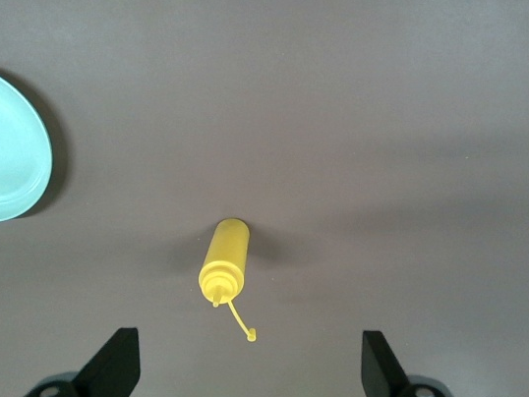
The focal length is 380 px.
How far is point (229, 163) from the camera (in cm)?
50.0
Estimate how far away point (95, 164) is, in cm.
49.6
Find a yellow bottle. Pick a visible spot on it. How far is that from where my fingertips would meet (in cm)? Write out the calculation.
Where the fingertips would meet: pixel (253, 338), depth ~ 16.4 cm
Yellow bottle: pixel (222, 271), depth ~ 39.2 cm
Ahead = object depth - fingertip depth = 39.2 - 16.4 = 22.8 cm
Right of the fingertips ~ -4.7 cm
Down from the fingertips ~ 1.4 cm
Straight-line distance = sqrt(ahead**2 + right**2 + down**2) = sqrt(22.8**2 + (-4.7)**2 + 1.4**2) = 23.3 cm
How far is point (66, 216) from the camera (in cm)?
51.8
